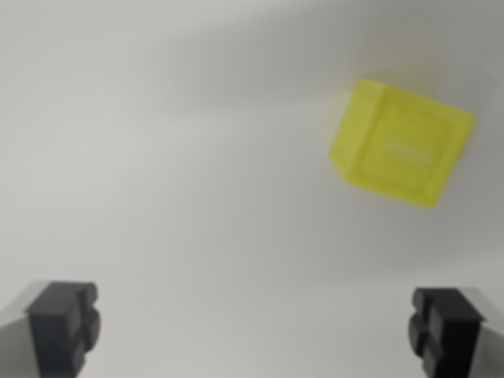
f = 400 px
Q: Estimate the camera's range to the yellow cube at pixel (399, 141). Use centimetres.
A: About 20.9 centimetres
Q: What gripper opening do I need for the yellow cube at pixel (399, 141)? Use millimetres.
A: About 68 millimetres
